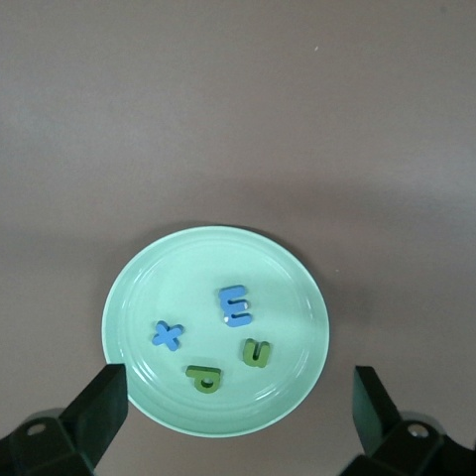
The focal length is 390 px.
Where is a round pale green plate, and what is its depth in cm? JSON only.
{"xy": [172, 283], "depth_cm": 35.1}
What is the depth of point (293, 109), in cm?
33.0
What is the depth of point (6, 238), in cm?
34.0
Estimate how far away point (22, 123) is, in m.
0.32
